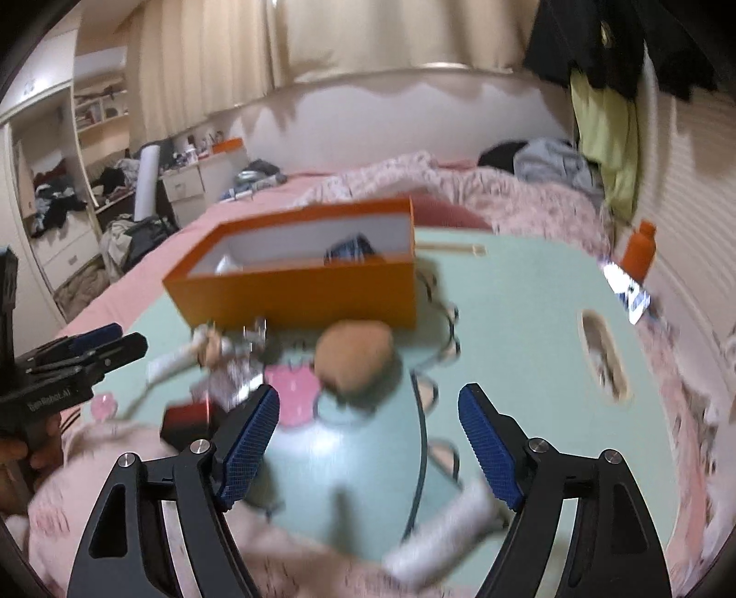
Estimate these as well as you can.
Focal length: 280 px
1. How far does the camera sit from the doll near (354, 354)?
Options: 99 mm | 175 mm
175 mm
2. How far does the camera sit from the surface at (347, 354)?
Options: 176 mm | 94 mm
176 mm
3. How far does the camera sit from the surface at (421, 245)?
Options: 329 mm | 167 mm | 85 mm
329 mm
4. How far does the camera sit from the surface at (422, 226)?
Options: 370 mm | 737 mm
370 mm
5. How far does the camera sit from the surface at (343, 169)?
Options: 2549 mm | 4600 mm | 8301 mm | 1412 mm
1412 mm
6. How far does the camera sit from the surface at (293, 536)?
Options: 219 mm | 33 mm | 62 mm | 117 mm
117 mm
